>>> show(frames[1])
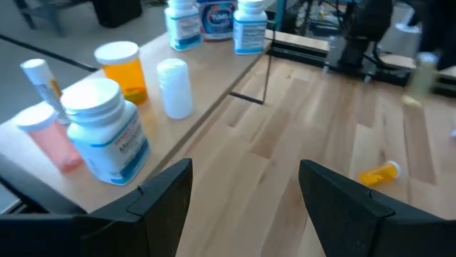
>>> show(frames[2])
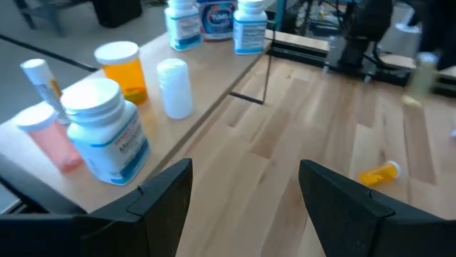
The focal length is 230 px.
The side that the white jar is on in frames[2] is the left.
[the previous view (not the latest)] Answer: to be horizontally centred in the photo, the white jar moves right.
